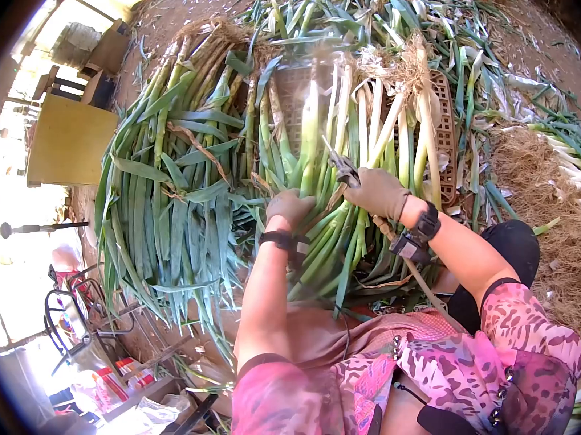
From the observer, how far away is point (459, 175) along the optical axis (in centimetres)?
63.8

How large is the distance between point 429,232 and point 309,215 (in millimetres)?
275

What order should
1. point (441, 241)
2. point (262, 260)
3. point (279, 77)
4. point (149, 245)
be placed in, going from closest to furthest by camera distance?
1. point (441, 241)
2. point (262, 260)
3. point (149, 245)
4. point (279, 77)

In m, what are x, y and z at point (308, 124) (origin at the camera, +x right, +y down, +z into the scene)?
(0.041, -0.229, 0.516)

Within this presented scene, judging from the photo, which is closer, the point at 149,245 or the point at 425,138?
the point at 425,138

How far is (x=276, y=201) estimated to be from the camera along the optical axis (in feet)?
1.527

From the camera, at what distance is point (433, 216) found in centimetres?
28.4

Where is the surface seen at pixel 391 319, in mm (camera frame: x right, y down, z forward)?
(233, 240, 446)

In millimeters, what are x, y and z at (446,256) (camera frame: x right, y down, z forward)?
(240, 61, 280)

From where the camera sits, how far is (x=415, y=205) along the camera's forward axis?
11.97 inches

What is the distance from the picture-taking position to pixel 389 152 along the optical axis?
46.1cm

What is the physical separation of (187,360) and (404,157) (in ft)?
5.090

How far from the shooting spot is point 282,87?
1.939ft

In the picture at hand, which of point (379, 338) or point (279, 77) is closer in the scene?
point (379, 338)

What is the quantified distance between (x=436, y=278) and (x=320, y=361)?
18.89 inches

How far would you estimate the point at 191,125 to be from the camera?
19.85 inches

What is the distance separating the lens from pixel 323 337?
1.324ft

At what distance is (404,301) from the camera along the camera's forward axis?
0.699 meters

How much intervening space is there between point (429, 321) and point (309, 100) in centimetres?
61.1

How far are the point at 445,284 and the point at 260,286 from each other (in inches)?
25.06

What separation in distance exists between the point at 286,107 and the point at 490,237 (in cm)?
62.5

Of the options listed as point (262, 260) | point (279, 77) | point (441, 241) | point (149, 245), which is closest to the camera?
point (441, 241)
